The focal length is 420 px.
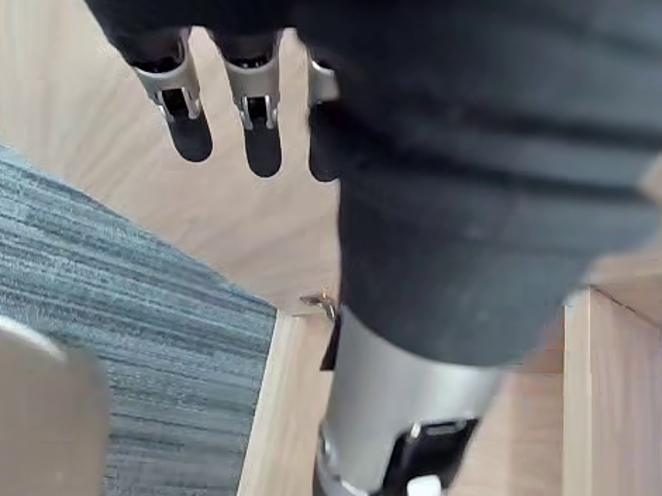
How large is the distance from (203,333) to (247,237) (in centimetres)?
22.7

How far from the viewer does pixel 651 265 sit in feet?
0.905

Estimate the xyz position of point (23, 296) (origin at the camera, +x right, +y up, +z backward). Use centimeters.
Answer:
(-35.8, -5.6, -48.3)

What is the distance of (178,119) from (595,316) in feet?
1.020

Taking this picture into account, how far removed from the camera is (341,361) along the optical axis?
74 millimetres

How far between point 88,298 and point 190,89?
0.475 metres

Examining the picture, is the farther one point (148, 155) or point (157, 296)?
point (157, 296)

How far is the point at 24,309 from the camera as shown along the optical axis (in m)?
0.482

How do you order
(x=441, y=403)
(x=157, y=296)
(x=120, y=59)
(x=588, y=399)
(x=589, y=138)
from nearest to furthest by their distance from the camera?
(x=589, y=138) → (x=441, y=403) → (x=120, y=59) → (x=588, y=399) → (x=157, y=296)

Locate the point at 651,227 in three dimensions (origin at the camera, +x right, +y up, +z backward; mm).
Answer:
(51, 3, -72)

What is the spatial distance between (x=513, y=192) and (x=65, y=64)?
341 millimetres

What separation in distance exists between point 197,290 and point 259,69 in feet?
1.713

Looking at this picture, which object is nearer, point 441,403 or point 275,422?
point 441,403

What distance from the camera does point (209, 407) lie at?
58.5cm

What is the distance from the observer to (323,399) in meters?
0.621

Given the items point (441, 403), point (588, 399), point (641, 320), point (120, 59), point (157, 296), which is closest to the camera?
point (441, 403)

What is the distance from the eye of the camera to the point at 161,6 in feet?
0.210

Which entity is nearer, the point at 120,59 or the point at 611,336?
the point at 120,59

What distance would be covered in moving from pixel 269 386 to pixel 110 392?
0.209 metres

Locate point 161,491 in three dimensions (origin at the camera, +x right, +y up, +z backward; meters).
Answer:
(-0.213, -0.305, -0.528)

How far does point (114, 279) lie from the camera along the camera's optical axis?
545 mm

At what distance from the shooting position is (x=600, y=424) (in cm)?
29.8

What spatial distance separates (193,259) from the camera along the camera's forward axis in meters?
0.613
